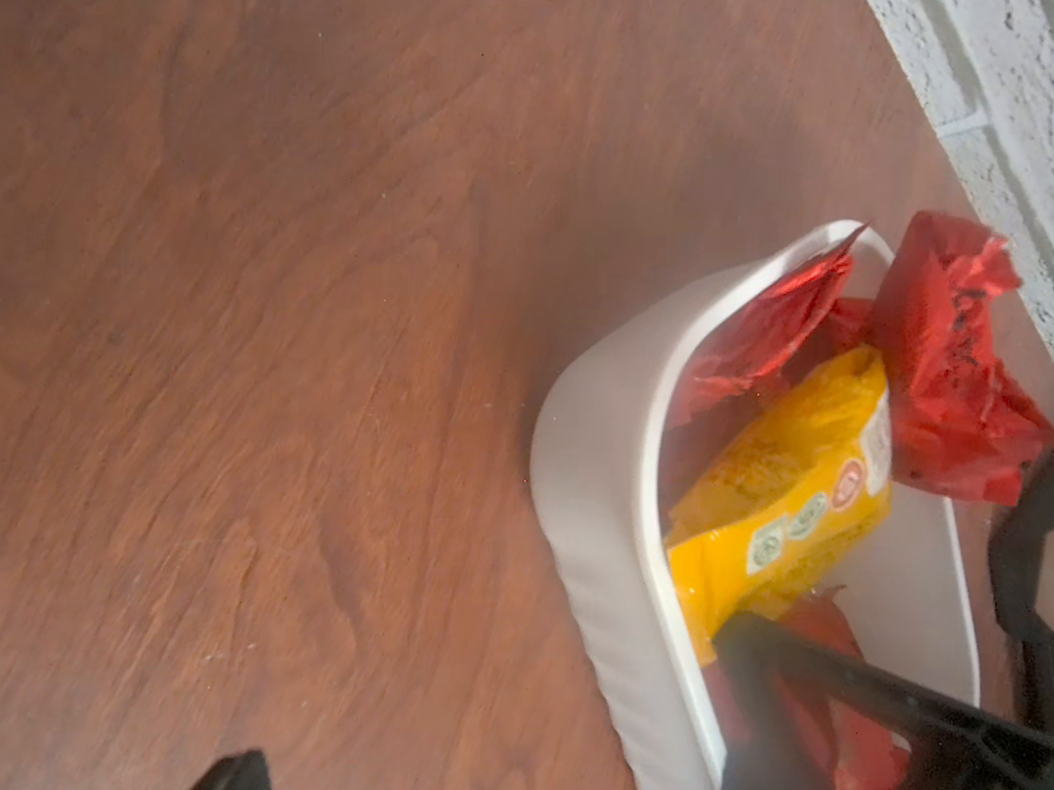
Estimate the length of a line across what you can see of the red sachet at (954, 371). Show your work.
Actual size ≈ 10.1 cm
Edge pixels: (912, 219), (991, 501)
Apparent size = √((991 - 912)² + (501 - 219)²) = 293 px
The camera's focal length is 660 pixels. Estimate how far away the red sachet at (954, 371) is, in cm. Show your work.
Distance = focal length × actual size / apparent size = 660 × 10.1 / 293 = 22.8 cm
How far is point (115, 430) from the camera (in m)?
0.155
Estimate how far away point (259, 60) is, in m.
0.174
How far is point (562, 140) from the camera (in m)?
0.236
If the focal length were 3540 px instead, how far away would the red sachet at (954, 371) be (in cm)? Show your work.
Distance = focal length × actual size / apparent size = 3540 × 10.1 / 293 = 122.0 cm
